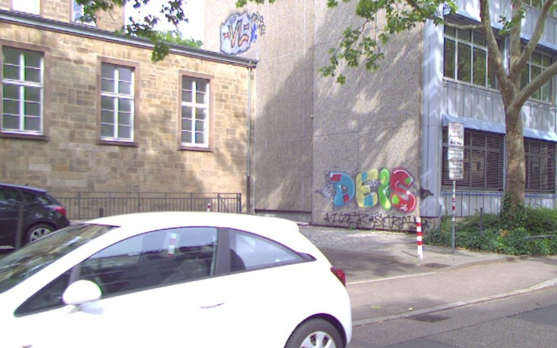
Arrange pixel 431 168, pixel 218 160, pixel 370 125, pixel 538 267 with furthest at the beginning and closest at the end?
1. pixel 218 160
2. pixel 370 125
3. pixel 431 168
4. pixel 538 267

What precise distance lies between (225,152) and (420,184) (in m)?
10.4

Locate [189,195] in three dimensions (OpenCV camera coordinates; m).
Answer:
(-3.94, 0.95, 25.81)

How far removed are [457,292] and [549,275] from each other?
269cm

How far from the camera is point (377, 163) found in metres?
21.3

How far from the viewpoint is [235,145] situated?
2725 centimetres

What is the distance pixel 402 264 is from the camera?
39.8ft

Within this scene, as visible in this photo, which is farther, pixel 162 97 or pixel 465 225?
pixel 162 97

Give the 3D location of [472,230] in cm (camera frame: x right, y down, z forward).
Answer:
(573, 159, 1637)

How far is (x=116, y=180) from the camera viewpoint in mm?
23749

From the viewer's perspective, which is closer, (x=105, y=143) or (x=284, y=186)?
(x=105, y=143)

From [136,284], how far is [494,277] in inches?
321

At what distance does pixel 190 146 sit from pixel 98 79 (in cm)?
470

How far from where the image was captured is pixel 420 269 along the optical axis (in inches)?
457

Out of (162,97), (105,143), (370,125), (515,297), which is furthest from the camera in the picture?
(162,97)

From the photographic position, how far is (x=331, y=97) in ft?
77.1

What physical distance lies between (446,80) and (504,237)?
6.80 meters

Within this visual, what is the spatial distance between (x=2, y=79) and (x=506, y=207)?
17957mm

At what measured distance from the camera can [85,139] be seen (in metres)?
23.1

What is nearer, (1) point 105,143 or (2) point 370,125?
(2) point 370,125

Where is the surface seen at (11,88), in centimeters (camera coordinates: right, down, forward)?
(-983, -302, 2184)

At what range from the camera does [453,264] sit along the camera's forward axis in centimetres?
1212

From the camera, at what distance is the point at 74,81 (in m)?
22.9
